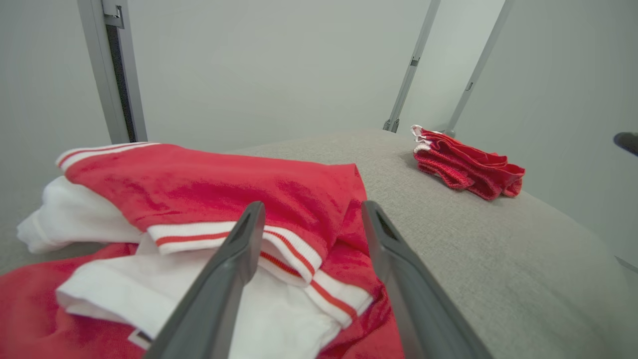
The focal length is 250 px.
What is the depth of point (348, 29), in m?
0.735
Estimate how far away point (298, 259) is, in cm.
12.0
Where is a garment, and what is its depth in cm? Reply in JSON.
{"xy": [180, 191], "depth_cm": 13.3}
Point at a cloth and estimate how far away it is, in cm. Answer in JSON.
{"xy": [475, 171], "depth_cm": 33.3}
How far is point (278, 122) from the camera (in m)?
0.750
